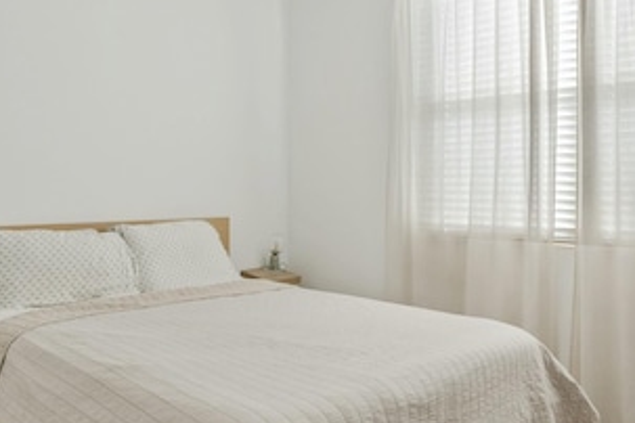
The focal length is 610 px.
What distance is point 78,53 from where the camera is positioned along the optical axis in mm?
3090

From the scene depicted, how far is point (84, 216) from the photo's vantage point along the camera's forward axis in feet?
10.3

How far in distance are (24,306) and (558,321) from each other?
2.39m

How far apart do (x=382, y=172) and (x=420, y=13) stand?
936mm

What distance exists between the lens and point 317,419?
1463 mm

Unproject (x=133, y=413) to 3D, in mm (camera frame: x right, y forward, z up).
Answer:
(-476, 1593, -519)

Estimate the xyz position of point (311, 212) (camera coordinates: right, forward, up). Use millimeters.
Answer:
(-44, 4065, -2)

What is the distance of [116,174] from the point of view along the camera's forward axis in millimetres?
3276

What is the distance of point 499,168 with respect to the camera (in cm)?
308

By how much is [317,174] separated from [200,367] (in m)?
2.36

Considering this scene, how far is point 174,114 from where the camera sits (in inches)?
139

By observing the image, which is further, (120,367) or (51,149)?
(51,149)

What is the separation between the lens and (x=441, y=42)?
3.29 metres

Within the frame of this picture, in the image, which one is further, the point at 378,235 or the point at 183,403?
the point at 378,235

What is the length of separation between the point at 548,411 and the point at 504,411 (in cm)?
25

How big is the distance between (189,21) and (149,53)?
35 cm

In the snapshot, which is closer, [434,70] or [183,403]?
[183,403]

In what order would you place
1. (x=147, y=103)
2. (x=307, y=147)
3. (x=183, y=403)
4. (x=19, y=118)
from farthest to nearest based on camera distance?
1. (x=307, y=147)
2. (x=147, y=103)
3. (x=19, y=118)
4. (x=183, y=403)

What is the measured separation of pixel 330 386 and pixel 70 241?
164 cm

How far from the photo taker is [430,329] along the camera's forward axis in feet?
7.33

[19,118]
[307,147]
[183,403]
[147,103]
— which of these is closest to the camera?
[183,403]

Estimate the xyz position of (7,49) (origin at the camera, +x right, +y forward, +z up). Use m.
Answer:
(-1.46, 2.83, 0.77)

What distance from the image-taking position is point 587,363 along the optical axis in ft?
9.21
